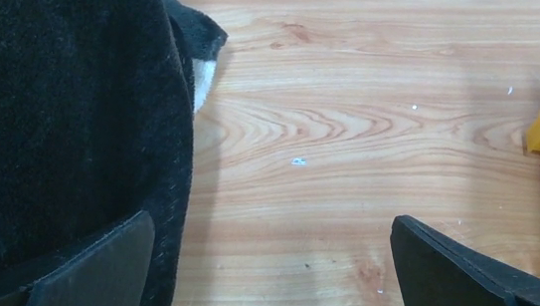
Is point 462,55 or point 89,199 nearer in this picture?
point 89,199

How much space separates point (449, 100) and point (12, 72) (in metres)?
0.24

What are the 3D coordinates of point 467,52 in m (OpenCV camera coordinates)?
(0.134, -0.068, 0.292)

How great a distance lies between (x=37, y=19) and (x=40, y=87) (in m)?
0.02

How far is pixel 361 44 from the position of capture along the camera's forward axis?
29.9 cm

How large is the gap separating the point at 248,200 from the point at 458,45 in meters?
0.18

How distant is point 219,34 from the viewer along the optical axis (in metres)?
0.27

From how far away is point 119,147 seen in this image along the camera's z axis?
6.87 inches

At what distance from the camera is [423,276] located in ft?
0.39

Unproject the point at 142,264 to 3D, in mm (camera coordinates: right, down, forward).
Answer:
(-43, 38, 145)

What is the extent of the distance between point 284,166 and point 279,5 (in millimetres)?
138

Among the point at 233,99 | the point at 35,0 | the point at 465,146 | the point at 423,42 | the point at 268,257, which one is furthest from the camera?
the point at 423,42

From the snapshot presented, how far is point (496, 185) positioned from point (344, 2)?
0.557 ft

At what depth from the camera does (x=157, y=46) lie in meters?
0.18

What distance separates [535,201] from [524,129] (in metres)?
0.05

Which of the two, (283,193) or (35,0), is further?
(283,193)

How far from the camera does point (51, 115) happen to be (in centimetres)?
12.3

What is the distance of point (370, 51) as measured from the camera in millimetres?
295

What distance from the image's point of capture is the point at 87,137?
0.15 m

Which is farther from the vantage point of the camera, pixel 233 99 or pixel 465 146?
pixel 233 99

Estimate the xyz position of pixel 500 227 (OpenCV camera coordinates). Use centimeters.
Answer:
(12.2, 3.9, 22.4)

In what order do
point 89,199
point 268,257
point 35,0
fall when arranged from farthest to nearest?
point 268,257 → point 89,199 → point 35,0

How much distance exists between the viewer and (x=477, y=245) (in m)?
0.22
